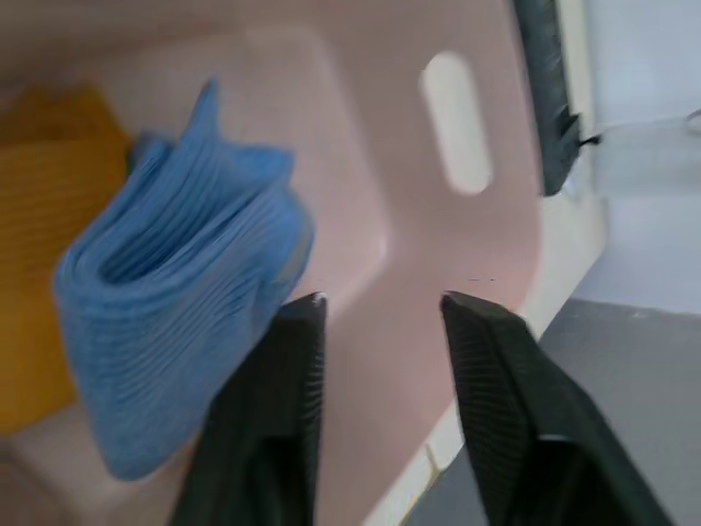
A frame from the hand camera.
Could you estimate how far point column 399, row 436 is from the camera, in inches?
6.6

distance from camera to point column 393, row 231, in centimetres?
25.4

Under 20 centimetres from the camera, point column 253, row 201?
Yes.

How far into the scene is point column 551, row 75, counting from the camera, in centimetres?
33.7

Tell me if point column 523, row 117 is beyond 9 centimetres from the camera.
Yes.

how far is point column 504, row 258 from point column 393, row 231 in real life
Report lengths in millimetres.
66

